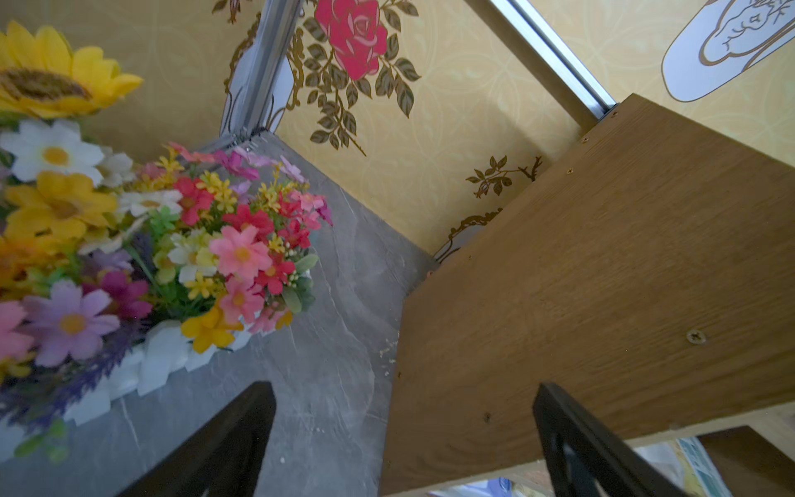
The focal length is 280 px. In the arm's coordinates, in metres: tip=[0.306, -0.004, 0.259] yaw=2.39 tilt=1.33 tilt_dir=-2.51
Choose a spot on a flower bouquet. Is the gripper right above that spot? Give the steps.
Flower bouquet: at (131, 245)
Where the gripper would land: (223, 487)
Error right in the picture ≈ -0.114 m
Error up in the picture ≈ 0.074 m
Picture right, in the arm's axes = (cos(yaw), sin(yaw)) = (cos(2.39), sin(2.39)) = (-0.731, 0.683)
Picture up, in the arm's axes = (-sin(yaw), cos(yaw)) = (-0.683, -0.731)
Move = error right × picture right + error up × picture up = -0.114 × (-0.731, 0.683) + 0.074 × (-0.683, -0.731) = (0.033, -0.132) m
Target = tip + move = (0.306, -0.004) + (0.033, -0.132) = (0.339, -0.136) m
Distance to move = √(0.033² + (-0.132)²) = 0.136 m
Lined up (within 0.02 m)? 0.136 ≥ 0.02, so no
